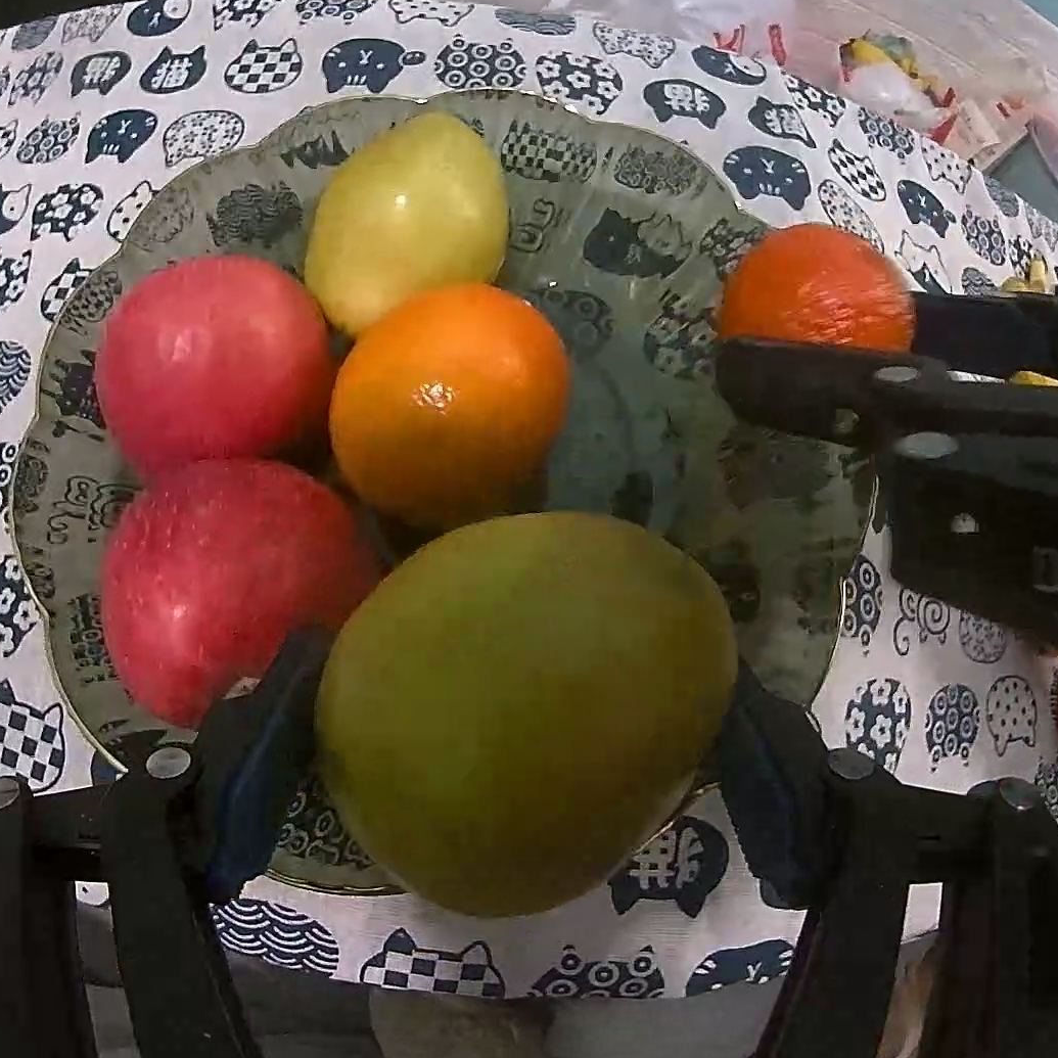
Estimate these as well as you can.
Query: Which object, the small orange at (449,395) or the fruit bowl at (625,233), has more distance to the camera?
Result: the fruit bowl
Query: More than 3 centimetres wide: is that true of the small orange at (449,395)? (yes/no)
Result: yes
